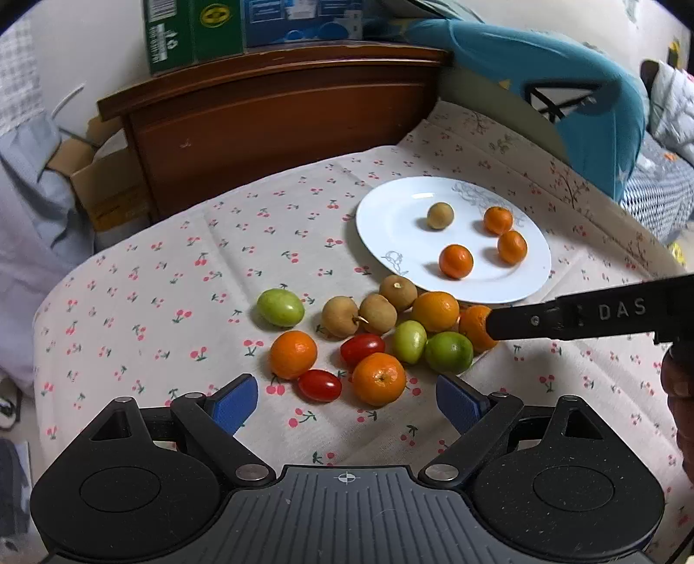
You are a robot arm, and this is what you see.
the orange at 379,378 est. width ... 1.3 inches
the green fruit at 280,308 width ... 1.3 inches
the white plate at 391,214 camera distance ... 13.0 inches
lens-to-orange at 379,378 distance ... 7.4 inches
